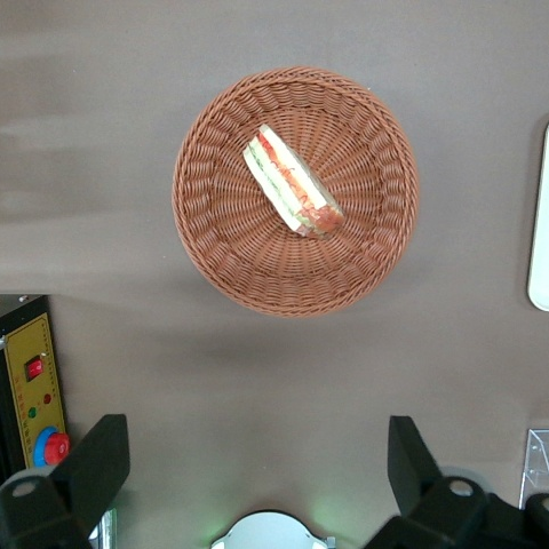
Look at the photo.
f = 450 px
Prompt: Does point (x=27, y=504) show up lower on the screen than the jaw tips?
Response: Yes.

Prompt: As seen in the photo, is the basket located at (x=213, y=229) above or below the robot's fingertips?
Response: In the photo, the basket located at (x=213, y=229) is above the robot's fingertips.

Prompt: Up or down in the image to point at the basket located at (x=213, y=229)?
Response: That's a move up.

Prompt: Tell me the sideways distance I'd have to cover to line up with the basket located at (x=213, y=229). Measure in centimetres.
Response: From here, 9.2 centimeters left.

